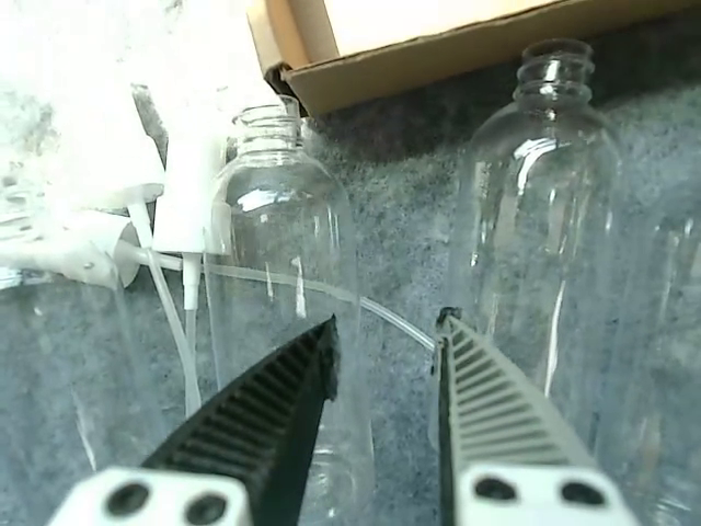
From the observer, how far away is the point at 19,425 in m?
0.18

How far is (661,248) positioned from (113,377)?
18.2 cm

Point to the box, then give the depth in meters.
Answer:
(439, 50), 0.127 meters

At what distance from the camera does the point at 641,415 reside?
0.500ft

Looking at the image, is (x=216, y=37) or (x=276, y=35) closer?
(x=276, y=35)

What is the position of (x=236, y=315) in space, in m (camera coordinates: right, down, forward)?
(-0.038, 0.018, 0.166)

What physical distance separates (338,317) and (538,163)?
0.261 feet

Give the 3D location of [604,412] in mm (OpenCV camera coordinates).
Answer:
(79, 46, 154)

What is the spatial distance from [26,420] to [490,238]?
0.566 feet

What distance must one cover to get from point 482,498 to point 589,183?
113 mm

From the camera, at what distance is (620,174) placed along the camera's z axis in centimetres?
15.1

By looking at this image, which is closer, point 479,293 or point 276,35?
point 276,35

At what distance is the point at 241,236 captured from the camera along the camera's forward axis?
16.1cm

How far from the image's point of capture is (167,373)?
0.17 metres

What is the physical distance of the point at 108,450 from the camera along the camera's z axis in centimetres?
17.2

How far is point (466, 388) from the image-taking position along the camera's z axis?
10.1cm

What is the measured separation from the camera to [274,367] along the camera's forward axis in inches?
4.44
